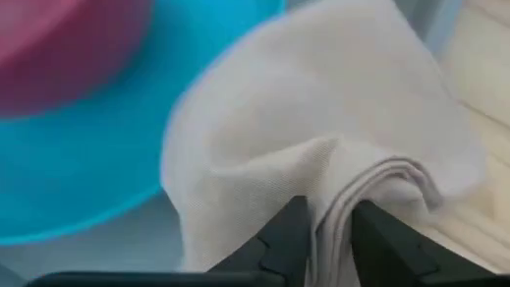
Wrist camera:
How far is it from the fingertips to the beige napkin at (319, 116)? 4.0 centimeters
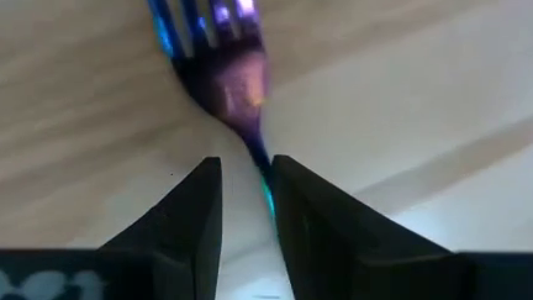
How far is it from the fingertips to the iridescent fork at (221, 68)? 3.1 centimeters
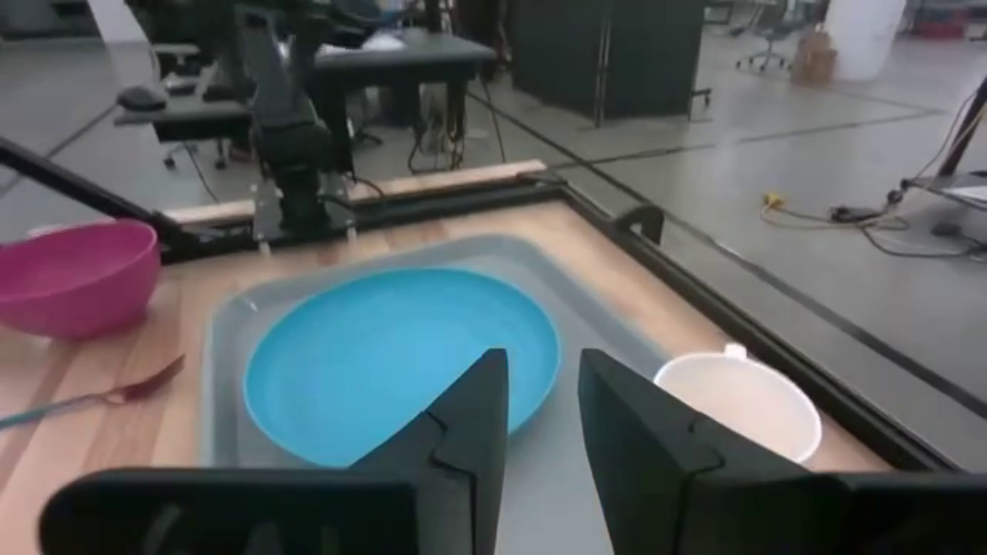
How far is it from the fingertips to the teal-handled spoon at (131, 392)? 44.4 centimeters
